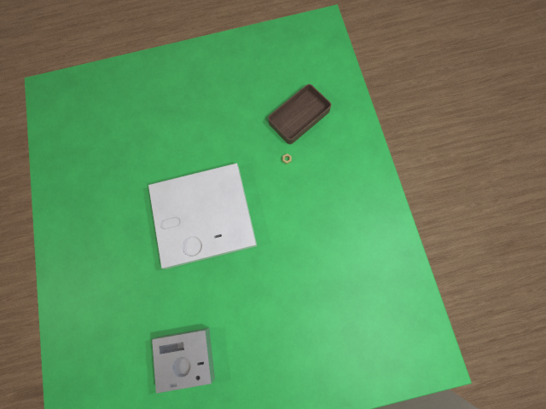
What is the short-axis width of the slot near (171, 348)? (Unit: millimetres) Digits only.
15

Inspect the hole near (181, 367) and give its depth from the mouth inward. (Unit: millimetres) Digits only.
12

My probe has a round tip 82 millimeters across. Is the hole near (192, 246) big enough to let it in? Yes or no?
No

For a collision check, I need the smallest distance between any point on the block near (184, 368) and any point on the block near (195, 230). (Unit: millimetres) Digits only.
133

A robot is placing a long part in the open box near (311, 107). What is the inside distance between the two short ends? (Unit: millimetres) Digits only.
129

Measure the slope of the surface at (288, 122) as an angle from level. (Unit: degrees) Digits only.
0

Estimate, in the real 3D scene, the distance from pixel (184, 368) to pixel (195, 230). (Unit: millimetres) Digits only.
270

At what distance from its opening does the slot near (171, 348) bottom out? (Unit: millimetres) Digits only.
29

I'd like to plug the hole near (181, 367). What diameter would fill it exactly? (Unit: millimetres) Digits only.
35

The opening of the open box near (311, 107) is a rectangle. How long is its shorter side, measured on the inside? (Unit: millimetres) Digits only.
75

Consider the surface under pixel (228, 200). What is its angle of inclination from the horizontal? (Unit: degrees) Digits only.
0

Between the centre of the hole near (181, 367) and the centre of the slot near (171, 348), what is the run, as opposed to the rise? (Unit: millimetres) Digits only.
40

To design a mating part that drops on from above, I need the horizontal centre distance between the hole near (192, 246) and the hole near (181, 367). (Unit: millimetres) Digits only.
231

